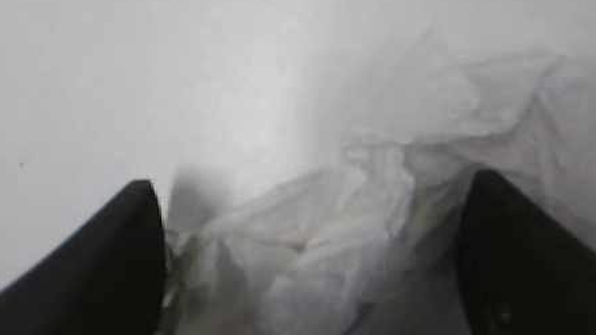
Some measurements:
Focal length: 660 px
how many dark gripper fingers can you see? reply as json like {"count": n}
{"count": 2}
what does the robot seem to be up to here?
picking up some crumpled, thin white material
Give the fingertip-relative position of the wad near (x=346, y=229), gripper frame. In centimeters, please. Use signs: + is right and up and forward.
(0.5, 0.6, -0.6)
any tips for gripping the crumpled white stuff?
pinch it gently, it looks thin and could tear
